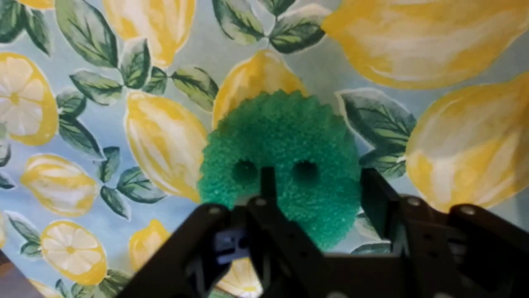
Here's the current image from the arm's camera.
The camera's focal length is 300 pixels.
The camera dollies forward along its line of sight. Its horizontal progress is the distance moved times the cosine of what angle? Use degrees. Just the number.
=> 65
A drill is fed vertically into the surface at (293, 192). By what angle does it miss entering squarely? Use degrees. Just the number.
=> 11
